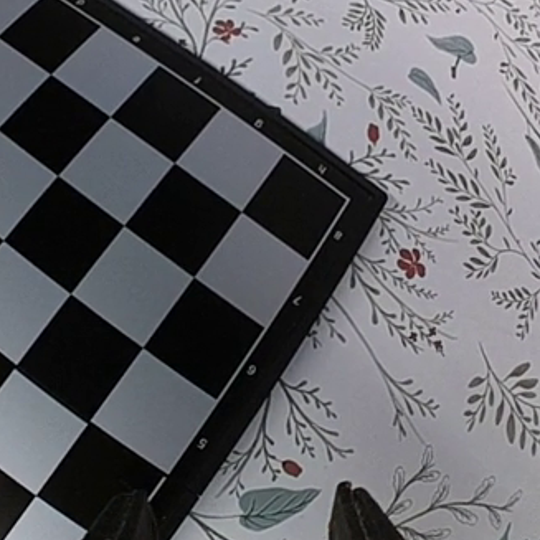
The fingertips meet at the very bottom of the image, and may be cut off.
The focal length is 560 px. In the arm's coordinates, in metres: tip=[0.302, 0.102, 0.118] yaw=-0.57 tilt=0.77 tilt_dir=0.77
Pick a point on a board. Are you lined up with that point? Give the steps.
Board: at (22, 256)
Where the gripper would land if it went straight down: (178, 463)
Offset right in the image ~ -0.056 m
Offset up in the image ~ 0.071 m
Image right, in the arm's axes = (cos(yaw), sin(yaw)) = (cos(-0.57), sin(-0.57)) = (0.842, -0.540)
Image up, in the arm's axes = (-sin(yaw), cos(yaw)) = (0.540, 0.842)
Move = offset right * image right + offset up * image up = -0.056 * (0.842, -0.540) + 0.071 * (0.540, 0.842) = (-0.009, 0.090) m
Target = tip + move = (0.302, 0.102) + (-0.009, 0.090) = (0.293, 0.192) m
Length of the move = sqrt((-0.009)**2 + 0.090**2) = 0.090 m
Lined up (within 0.02 m)? 0.090 >= 0.02, so no
